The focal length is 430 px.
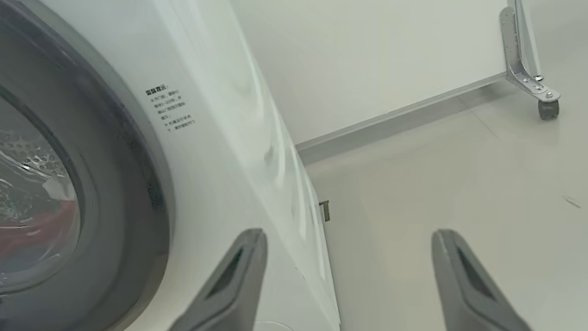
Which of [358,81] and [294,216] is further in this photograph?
[358,81]

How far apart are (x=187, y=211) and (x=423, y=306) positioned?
1.238ft

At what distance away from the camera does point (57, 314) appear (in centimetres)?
46.2

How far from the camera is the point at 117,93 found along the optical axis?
0.37 m

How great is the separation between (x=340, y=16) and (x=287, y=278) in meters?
0.61

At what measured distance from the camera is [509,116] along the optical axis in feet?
3.12

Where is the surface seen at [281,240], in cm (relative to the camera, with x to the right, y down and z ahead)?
(-1.4, 8.5, 47.5)

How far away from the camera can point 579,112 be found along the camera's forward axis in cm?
86.2

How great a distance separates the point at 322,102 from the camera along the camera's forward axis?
100.9 cm

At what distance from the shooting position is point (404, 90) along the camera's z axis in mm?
1008

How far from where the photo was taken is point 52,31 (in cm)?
33.9

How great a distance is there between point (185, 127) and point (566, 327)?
511mm

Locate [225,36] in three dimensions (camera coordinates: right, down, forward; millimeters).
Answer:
(-86, -163, 564)

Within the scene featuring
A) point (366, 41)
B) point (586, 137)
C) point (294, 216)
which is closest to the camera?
point (294, 216)

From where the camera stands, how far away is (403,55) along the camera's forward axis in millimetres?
964

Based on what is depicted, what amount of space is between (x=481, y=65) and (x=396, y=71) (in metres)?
0.21

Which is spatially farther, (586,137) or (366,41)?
(366,41)

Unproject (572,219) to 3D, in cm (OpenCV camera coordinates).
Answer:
(44.6, 8.5, 63.9)

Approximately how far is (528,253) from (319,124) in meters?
0.57

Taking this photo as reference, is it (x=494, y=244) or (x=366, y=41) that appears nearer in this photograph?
(x=494, y=244)

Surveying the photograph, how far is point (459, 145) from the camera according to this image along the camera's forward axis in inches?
36.59

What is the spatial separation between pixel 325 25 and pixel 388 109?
25.3cm

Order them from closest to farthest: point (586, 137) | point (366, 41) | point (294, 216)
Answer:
point (294, 216) → point (586, 137) → point (366, 41)
